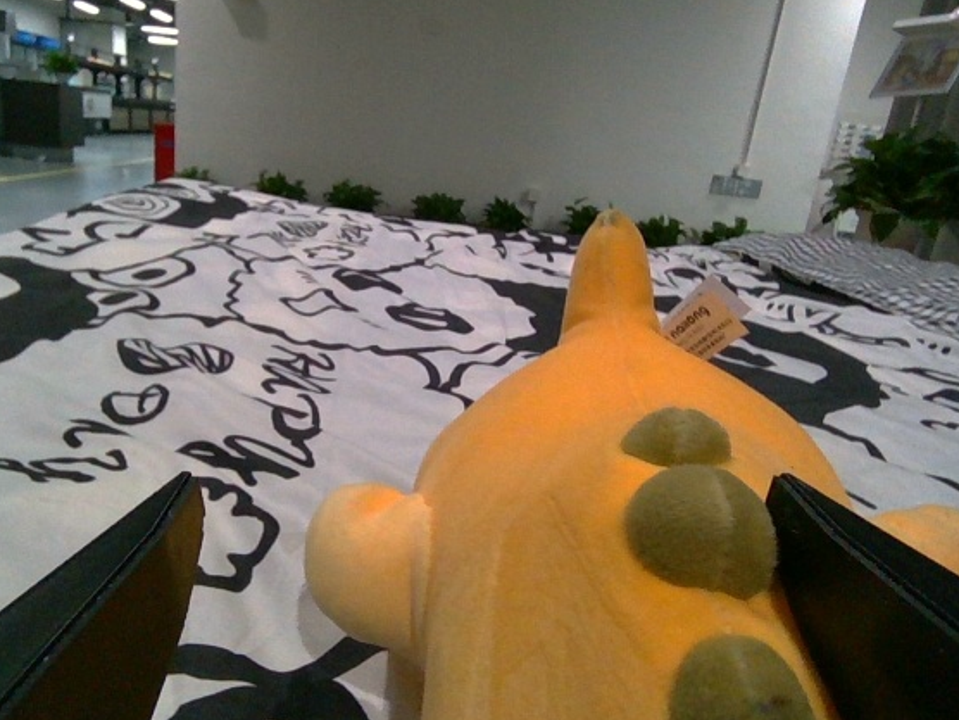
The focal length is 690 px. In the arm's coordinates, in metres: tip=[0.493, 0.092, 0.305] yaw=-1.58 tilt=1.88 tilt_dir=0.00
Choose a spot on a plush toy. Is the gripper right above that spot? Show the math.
Plush toy: at (561, 565)
Going straight down, the gripper lands at: (462, 670)
Gap right in the image ≈ 0.015 m
Gap up in the image ≈ 0.007 m
Image right, in the arm's axes = (cos(yaw), sin(yaw)) = (cos(-1.58), sin(-1.58)) = (-0.009, -1.000)
Image up, in the arm's axes = (-sin(yaw), cos(yaw)) = (1.000, -0.009)
Move = gap right × image right + gap up × image up = 0.015 × (-0.009, -1.000) + 0.007 × (1.000, -0.009) = (0.007, -0.015) m
Goal = tip + move = (0.493, 0.092) + (0.007, -0.015) = (0.500, 0.077) m
Distance to move = √(0.007² + (-0.015)²) = 0.017 m
Lined up (within 0.02 m)? 0.017 < 0.02, so yes
